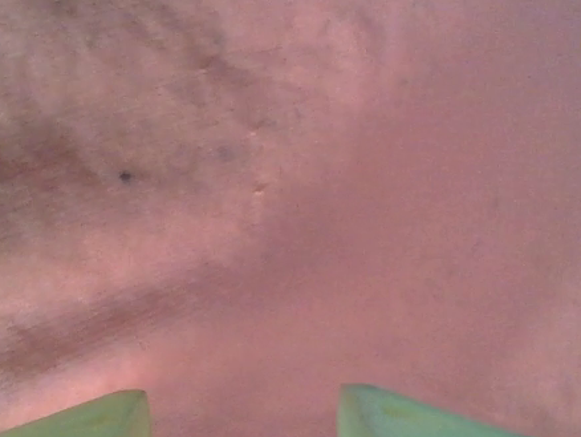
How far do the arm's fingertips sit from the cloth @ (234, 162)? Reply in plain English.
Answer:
The fingertips are 2.6in from the cloth @ (234, 162).
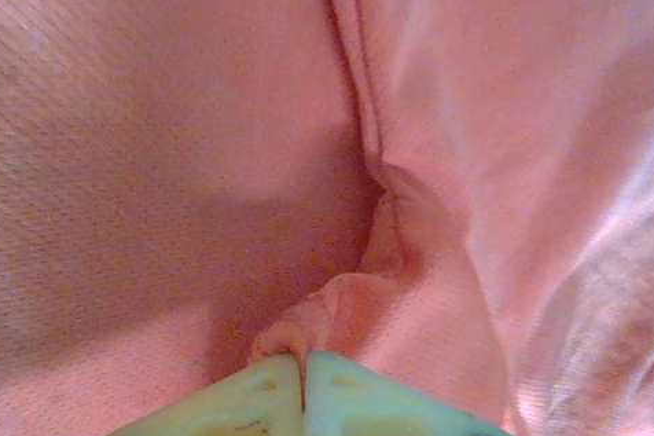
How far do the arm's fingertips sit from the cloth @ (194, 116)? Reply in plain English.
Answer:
The fingertips are 2.0in from the cloth @ (194, 116).
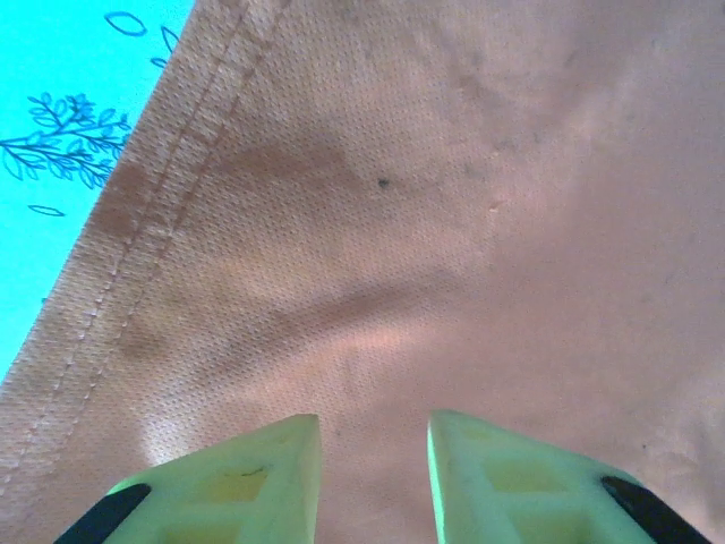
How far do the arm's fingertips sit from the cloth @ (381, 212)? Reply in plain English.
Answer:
The fingertips are 2.2in from the cloth @ (381, 212).
